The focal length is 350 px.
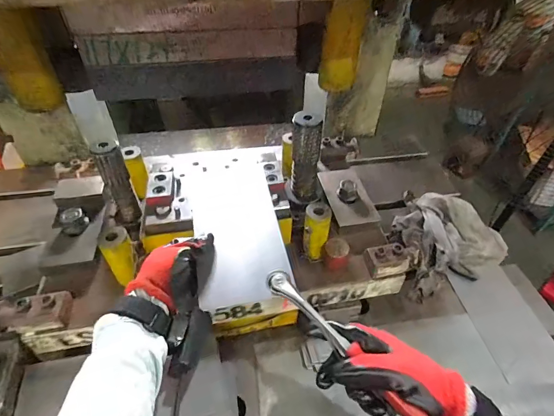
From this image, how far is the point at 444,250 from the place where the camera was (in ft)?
2.33

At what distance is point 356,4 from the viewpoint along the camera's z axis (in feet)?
1.03

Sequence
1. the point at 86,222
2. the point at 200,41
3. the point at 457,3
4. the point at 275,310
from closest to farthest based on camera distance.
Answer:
the point at 457,3, the point at 200,41, the point at 275,310, the point at 86,222

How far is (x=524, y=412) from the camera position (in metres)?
0.55

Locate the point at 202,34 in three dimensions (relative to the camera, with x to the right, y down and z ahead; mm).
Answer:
(-76, -177, 356)

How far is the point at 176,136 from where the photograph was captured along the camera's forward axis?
4.772 ft

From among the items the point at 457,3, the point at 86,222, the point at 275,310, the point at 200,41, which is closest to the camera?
the point at 457,3

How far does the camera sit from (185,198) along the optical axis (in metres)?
0.57

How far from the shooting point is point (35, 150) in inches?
37.50

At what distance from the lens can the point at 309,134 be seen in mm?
537

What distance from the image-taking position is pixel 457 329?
25.32 inches

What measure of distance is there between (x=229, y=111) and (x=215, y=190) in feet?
4.65

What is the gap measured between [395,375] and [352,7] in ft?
1.10

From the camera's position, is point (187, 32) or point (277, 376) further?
point (277, 376)

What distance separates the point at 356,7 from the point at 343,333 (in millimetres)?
324

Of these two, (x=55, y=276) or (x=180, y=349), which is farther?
(x=55, y=276)

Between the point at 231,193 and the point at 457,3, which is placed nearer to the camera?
the point at 457,3

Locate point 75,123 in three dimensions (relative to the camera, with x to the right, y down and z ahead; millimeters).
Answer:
(-526, -223, 933)

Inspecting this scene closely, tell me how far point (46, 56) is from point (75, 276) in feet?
1.14

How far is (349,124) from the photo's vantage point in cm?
105.5

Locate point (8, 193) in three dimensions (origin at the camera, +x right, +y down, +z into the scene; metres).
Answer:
(-0.679, -0.036, 0.908)

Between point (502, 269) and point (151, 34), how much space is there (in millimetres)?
772

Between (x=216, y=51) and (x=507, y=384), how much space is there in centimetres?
67.9
